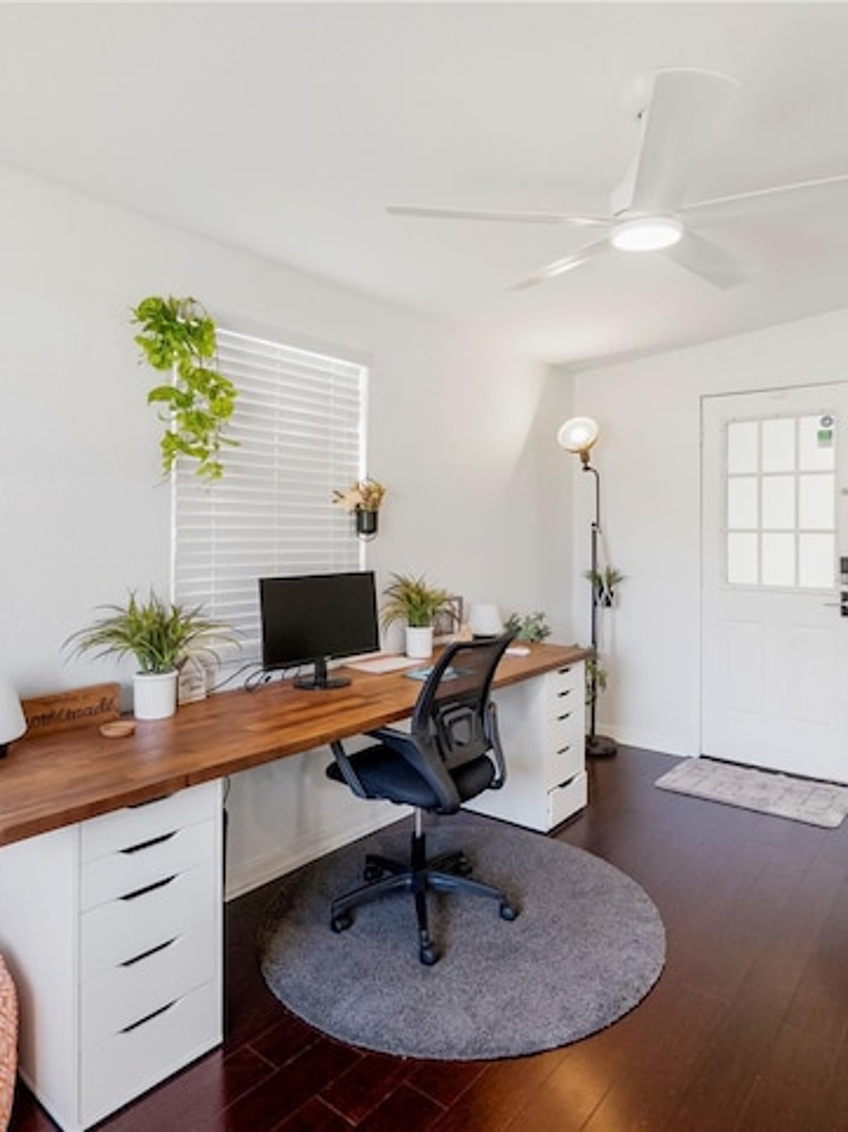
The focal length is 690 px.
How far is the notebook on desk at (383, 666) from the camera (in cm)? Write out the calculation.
Endpoints: (342, 665), (421, 664)
Real span: about 34.6 cm
Span in pixels = sqrt((421 - 342)^2 + (665 - 664)^2) = 79 px
Distance = focal length * real span / span in pixels = 690 * 34.6 / 79 = 302.2 cm
